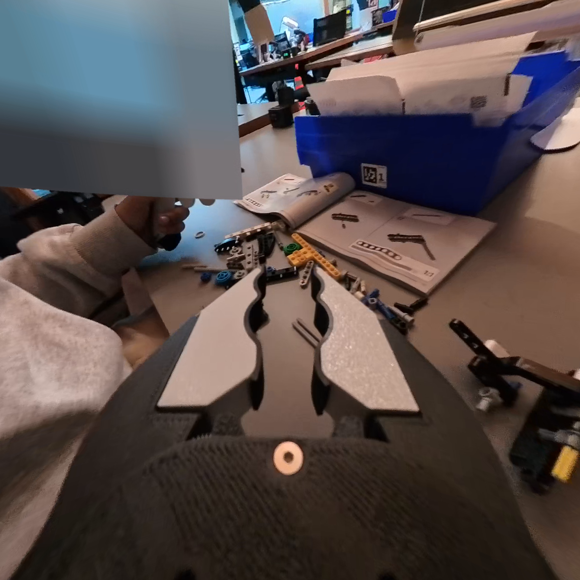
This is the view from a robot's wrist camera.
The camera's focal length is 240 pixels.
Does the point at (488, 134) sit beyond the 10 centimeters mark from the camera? Yep
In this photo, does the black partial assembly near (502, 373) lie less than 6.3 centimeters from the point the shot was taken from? Nope
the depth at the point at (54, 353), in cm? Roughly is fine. 19 centimeters
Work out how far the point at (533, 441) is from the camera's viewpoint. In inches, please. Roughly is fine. 5 inches
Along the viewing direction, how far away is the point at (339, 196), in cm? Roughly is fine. 36 centimeters
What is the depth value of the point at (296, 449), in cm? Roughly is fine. 5 centimeters
